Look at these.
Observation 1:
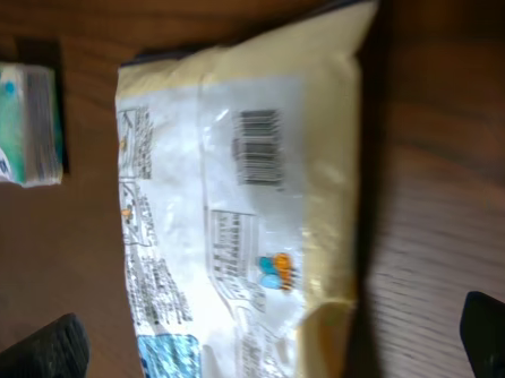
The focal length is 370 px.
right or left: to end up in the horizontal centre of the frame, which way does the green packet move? Right
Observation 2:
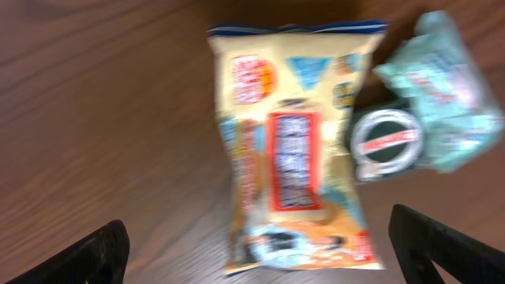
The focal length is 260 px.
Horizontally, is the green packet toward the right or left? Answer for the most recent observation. Right
